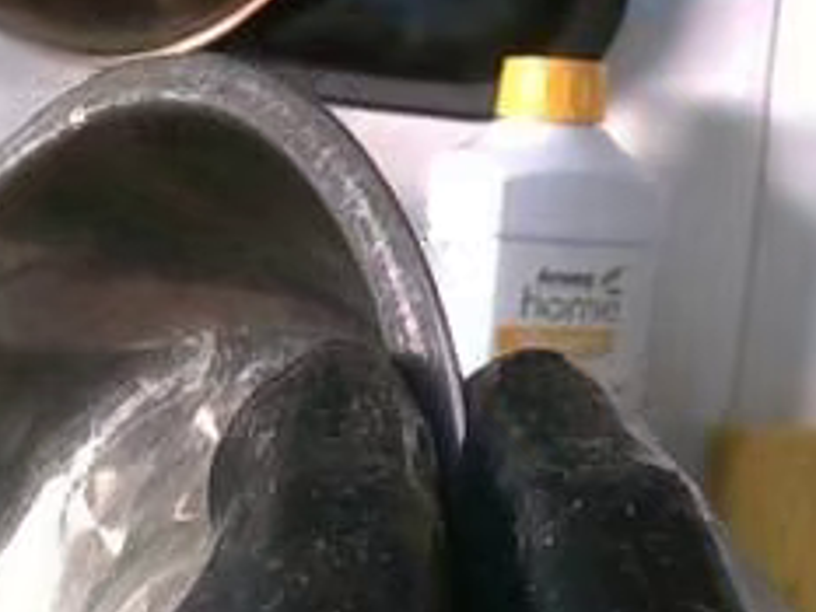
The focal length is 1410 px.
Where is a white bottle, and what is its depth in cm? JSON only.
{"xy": [541, 211], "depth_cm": 49.5}
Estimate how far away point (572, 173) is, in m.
0.49
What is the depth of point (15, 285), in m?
0.19
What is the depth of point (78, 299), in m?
0.19
